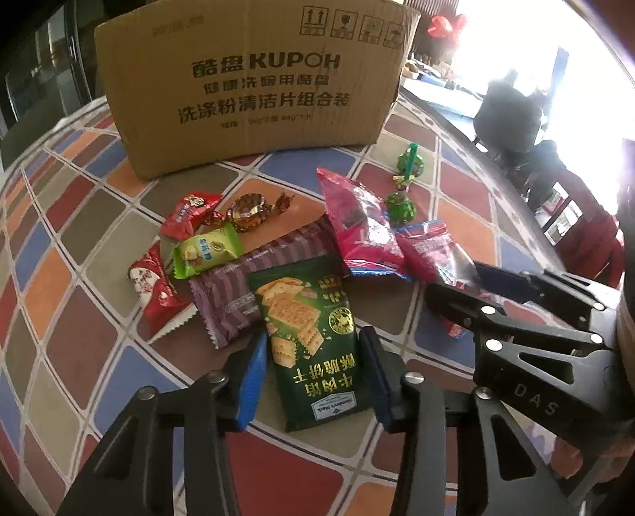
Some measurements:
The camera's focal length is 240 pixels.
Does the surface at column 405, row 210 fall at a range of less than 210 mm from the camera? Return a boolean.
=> True
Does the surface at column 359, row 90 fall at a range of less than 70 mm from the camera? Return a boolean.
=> False
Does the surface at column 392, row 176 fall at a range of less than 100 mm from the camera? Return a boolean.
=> False
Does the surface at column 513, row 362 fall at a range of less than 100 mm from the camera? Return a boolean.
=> True
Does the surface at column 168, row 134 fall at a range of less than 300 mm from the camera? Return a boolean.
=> True
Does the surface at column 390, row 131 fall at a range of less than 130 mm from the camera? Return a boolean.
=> False
